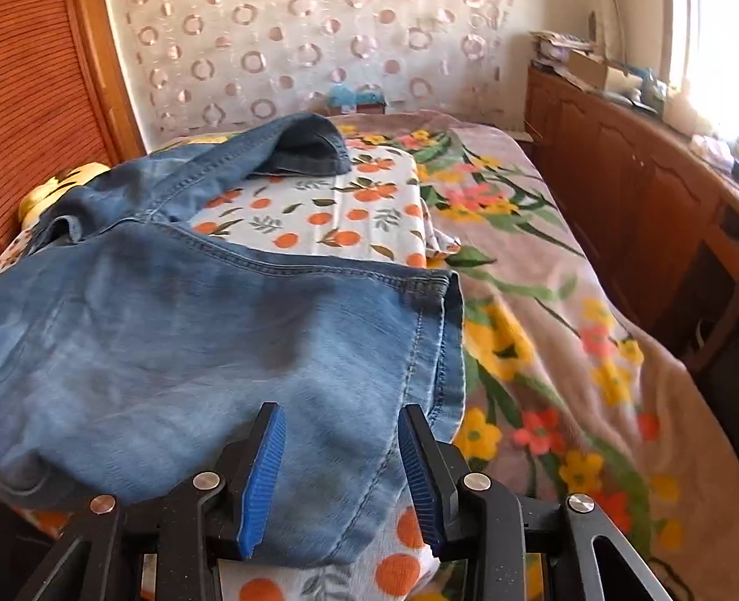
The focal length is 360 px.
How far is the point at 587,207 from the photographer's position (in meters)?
1.34

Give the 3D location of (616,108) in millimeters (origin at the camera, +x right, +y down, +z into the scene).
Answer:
(949, -738, 1020)

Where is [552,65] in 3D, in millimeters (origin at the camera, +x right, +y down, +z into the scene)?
(952, -1202, 1422)

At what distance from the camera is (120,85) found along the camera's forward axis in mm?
1617

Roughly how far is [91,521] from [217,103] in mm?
2370

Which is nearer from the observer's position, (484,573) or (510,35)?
(484,573)

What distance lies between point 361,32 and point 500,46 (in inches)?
29.82

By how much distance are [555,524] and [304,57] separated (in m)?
2.21

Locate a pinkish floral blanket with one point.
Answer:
(546, 334)

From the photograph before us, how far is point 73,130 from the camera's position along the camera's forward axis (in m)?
0.90

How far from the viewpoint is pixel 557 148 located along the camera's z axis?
4.965 feet

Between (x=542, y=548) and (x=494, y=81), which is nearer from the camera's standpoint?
(x=542, y=548)

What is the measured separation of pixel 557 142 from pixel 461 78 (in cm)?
65.2

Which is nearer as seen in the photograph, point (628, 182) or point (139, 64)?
point (628, 182)

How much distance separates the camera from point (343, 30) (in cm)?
161.5

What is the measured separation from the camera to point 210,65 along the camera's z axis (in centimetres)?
169.5

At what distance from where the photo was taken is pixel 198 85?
1.77 metres

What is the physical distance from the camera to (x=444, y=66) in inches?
67.02
